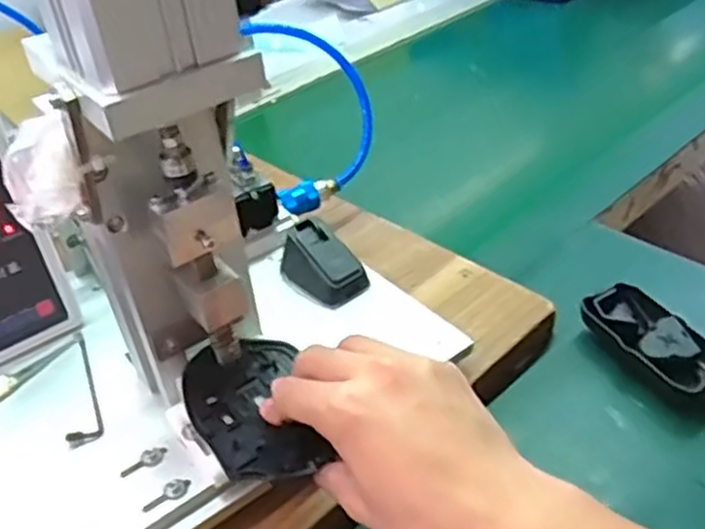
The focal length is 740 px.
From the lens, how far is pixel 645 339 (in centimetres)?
52.5

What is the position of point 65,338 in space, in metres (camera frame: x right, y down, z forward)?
(-0.206, 0.053, 0.528)

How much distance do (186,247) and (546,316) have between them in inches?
11.24

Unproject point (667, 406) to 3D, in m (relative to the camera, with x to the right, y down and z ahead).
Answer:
(0.219, 0.099, 0.510)

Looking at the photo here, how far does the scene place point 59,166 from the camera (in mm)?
327

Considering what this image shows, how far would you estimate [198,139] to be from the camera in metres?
0.378

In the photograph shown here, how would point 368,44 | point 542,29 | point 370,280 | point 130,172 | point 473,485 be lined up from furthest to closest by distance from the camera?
1. point 542,29
2. point 368,44
3. point 370,280
4. point 130,172
5. point 473,485

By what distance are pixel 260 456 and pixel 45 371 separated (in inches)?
8.15

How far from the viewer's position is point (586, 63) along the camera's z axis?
1269mm

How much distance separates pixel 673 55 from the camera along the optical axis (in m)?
1.226

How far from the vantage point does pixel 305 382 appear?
1.174ft

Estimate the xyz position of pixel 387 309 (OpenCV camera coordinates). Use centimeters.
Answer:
(2.5, 3.3, 53.3)

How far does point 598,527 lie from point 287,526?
18.7 centimetres

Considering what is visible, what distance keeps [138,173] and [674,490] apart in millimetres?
372

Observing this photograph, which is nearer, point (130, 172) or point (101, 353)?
point (130, 172)

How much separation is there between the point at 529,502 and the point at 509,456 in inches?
0.96

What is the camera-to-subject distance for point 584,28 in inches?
48.51

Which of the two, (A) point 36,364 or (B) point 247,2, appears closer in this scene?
(B) point 247,2

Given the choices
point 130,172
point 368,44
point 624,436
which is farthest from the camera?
point 368,44

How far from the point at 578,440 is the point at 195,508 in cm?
26.3

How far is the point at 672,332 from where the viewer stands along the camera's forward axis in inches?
20.52

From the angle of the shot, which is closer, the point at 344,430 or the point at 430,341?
the point at 344,430

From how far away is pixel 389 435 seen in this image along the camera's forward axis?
0.315 meters
